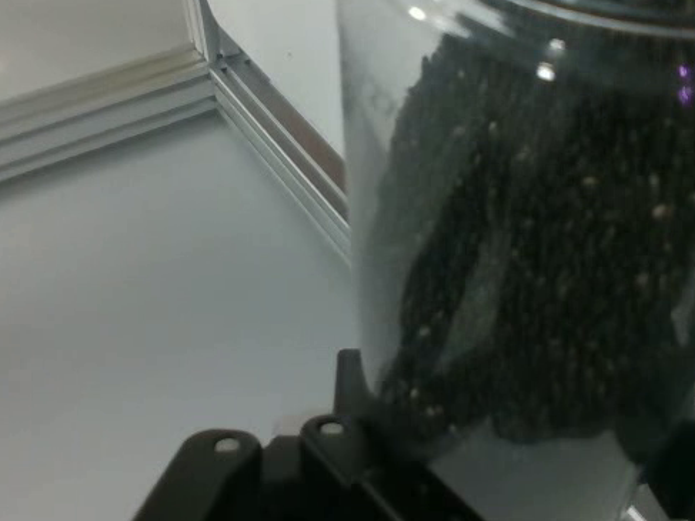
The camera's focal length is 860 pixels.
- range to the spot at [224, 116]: 39.5 inches
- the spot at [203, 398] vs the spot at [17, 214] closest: The spot at [203, 398]
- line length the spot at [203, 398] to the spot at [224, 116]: 15.7 inches
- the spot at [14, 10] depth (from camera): 45.7 inches
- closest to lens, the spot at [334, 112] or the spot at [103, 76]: The spot at [334, 112]
